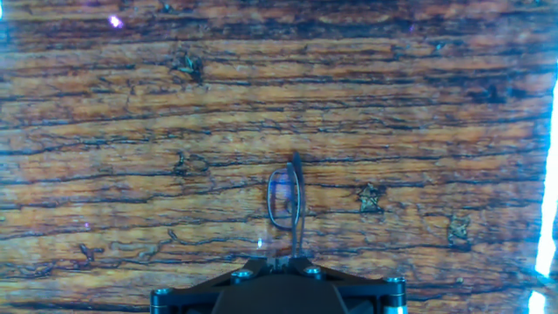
Input: How far apart are the spot at column 173, row 208 and the spot at column 113, row 298 in real space, point to point?
Output: 9.1 centimetres
Input: depth of the spot at column 489, row 140
Output: 31.4 centimetres
Input: Where along the depth axis is the spot at column 173, row 208, counting from the camera?
Output: 31.7 centimetres
Input: I need to know: is the spot at column 284, row 121 over 20 centimetres from the camera? True or false?
Output: true
Input: how far away is the spot at column 113, row 298 from the camera in this shot
Output: 32.6 centimetres
Input: If I'm looking through this camera, how far away is the spot at column 44, row 295?
Output: 32.5 centimetres
Input: camera to the spot at column 501, row 264 distance pls
Output: 32.6 centimetres
